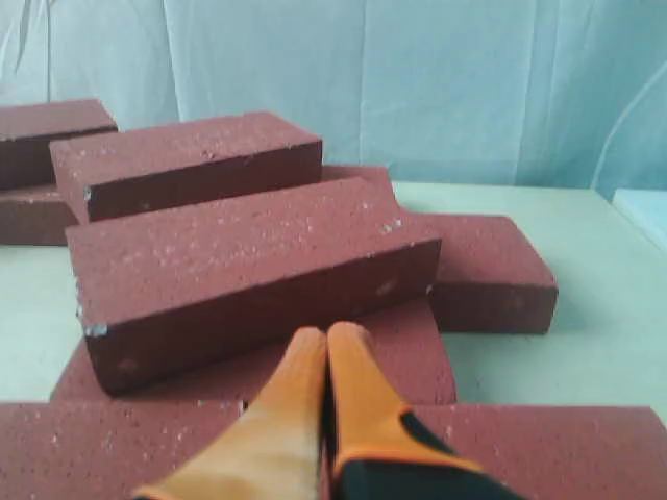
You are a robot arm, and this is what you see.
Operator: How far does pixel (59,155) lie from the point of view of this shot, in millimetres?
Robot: The camera is 464 millimetres from pixel (59,155).
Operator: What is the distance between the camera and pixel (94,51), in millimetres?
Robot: The camera is 682 millimetres from pixel (94,51).
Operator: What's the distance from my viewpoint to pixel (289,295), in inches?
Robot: Looks like 12.7 inches.
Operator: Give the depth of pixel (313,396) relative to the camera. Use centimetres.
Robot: Pixel (313,396) sits about 8.6 centimetres away.
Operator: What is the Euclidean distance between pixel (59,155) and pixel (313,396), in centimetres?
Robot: roughly 45.8 centimetres
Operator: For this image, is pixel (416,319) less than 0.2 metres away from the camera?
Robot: No.
